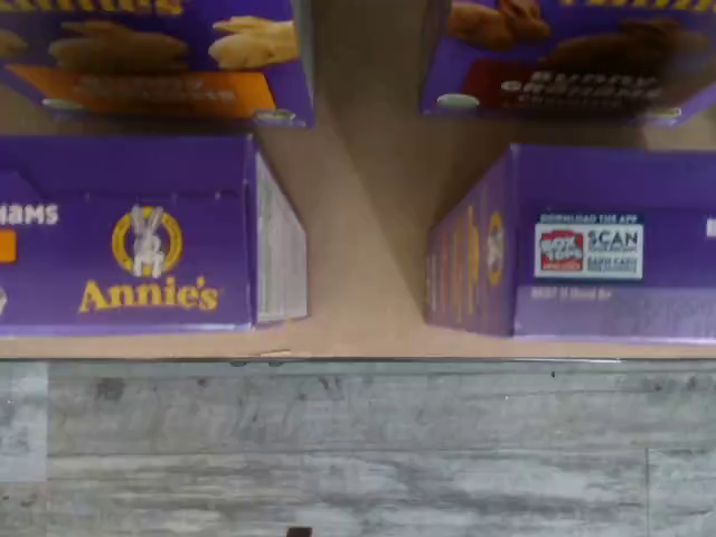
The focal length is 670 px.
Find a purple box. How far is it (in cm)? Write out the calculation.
Pixel: (132, 235)
Endpoints: (153, 138), (153, 331)
Size in the image = 331 - 138 = 193 px
Physical size ≈ 4.5 cm
Distance from the camera = focal length · physical size / size in the image = 670 · 4.5 / 193 = 15.6 cm
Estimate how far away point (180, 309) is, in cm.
15.5
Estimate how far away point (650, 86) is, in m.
0.30
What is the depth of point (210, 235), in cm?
15.5
